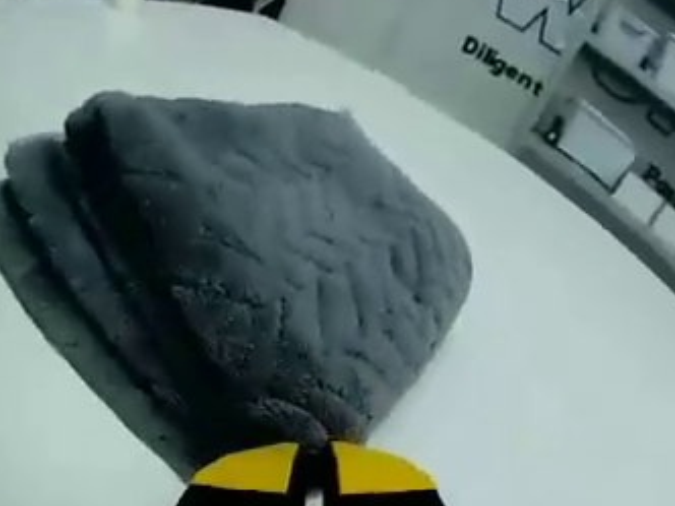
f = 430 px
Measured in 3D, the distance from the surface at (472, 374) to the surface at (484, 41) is two hundred forty-seven centimetres.
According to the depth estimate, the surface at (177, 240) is thirteen centimetres from the camera.
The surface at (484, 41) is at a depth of two hundred nineteen centimetres.
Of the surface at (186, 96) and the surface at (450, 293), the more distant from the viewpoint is the surface at (186, 96).
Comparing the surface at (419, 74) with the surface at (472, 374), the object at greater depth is the surface at (419, 74).
